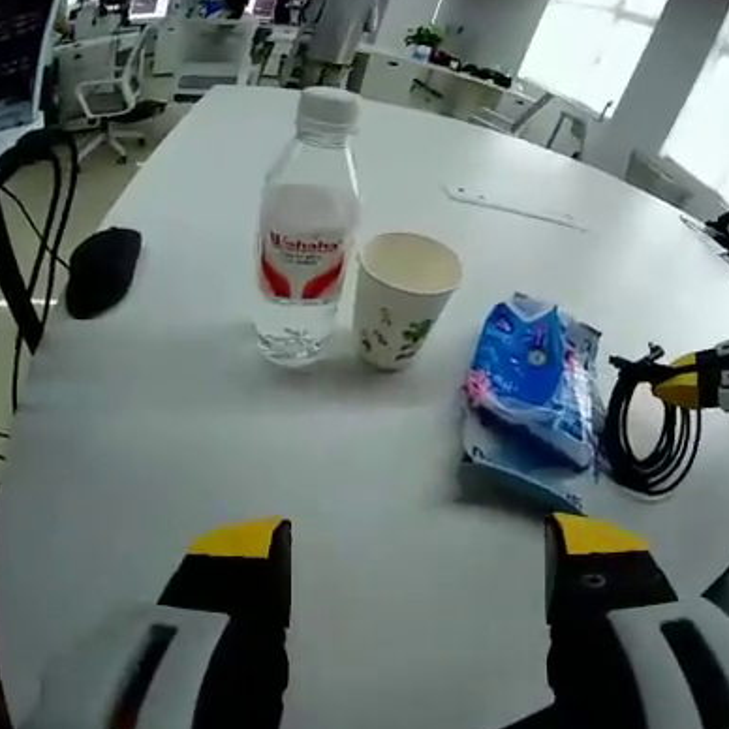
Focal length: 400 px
Q: With x increasing rightward, is the step dx from the black mouse to the image centre positive?
A: Yes.
Q: If the pale paper cup slides left in the image, does the sideways gap between it and the black mouse get smaller?
A: Yes.
